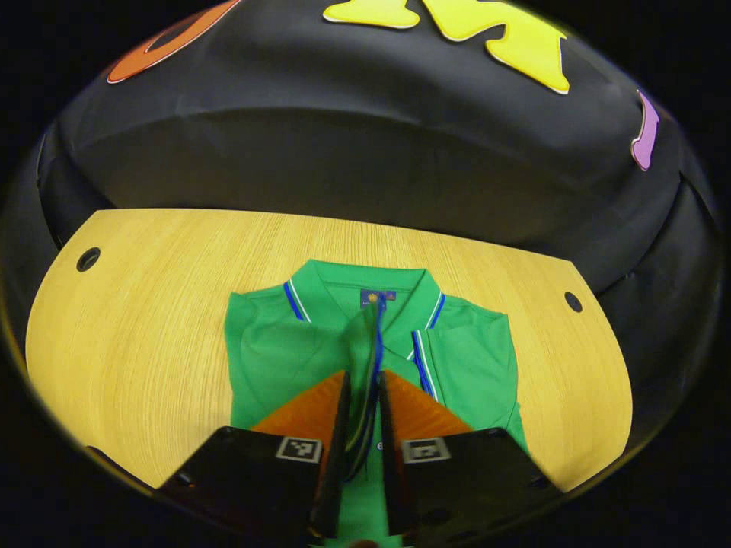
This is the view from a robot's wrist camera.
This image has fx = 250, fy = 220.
Who is nearer to the camera, pixel (434,139) or pixel (402,425)? Answer: pixel (402,425)
Who is nearer to the camera, pixel (221,308) or pixel (510,178)? Answer: pixel (221,308)
Who is nearer to the camera, pixel (361,401) or pixel (316,453)? Answer: pixel (316,453)
From this vantage point, how far off is pixel (284,274)? Answer: around 25.9 cm
Measure pixel (316,453) to pixel (402,425), straight line. Answer: around 4.2 cm
Estimate the real-world distance between pixel (434,139) and pixel (361,401). Answer: around 31.4 cm
